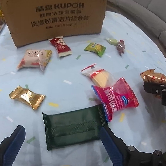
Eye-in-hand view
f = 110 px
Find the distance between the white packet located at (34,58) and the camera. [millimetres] 172
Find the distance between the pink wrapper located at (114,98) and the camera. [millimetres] 145
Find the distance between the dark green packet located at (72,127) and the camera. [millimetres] 136
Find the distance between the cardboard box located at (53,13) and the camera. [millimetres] 188
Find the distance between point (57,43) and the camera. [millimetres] 212
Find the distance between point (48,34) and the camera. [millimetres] 229
